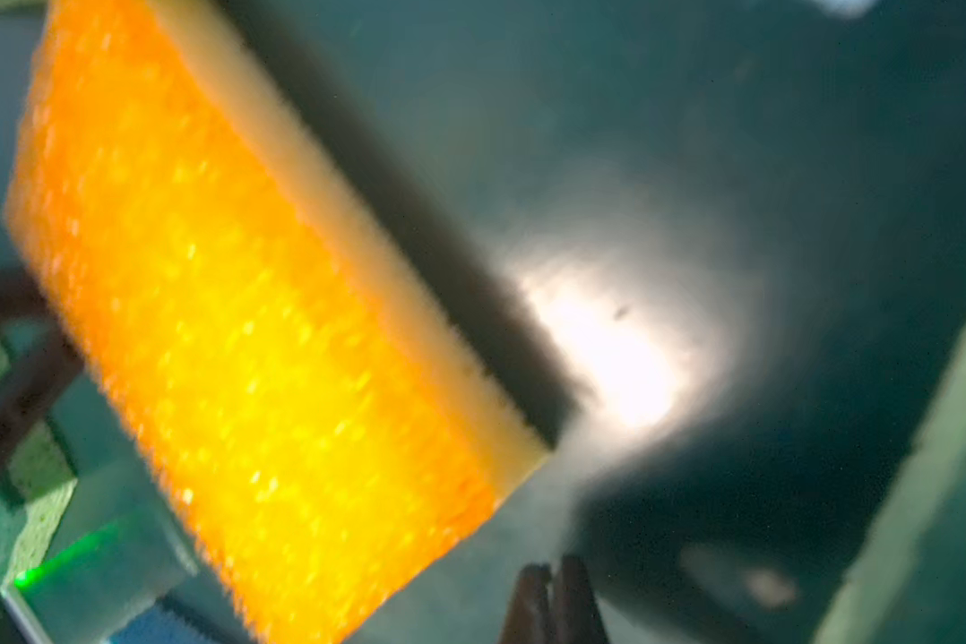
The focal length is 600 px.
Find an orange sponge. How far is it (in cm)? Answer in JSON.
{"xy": [328, 431], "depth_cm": 9.2}
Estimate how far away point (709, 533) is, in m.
0.085
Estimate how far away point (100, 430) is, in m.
0.184
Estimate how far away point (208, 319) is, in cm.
10.0
